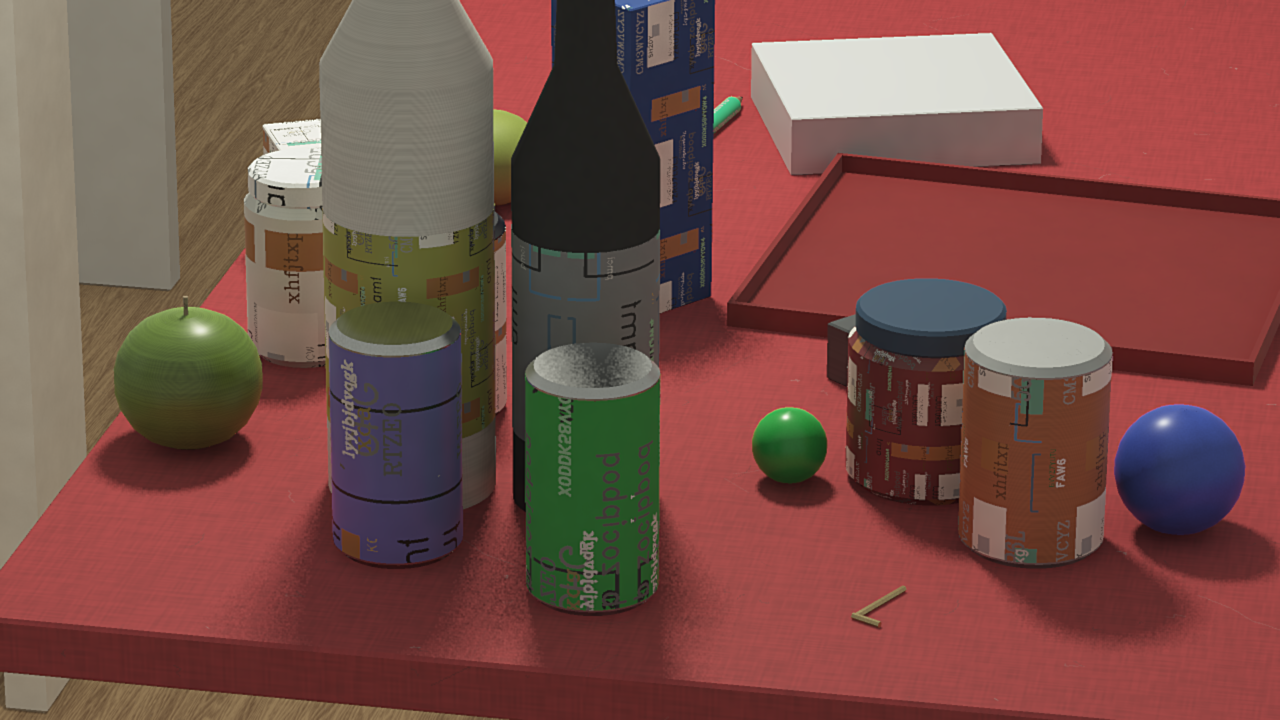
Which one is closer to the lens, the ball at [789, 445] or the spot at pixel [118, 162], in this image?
ball at [789, 445]
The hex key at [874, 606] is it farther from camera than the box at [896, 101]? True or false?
False
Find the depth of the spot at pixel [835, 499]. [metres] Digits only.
2.40
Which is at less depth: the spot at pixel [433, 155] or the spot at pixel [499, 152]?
spot at pixel [433, 155]
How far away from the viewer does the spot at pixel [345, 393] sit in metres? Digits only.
2.29
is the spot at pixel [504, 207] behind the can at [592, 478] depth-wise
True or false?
True
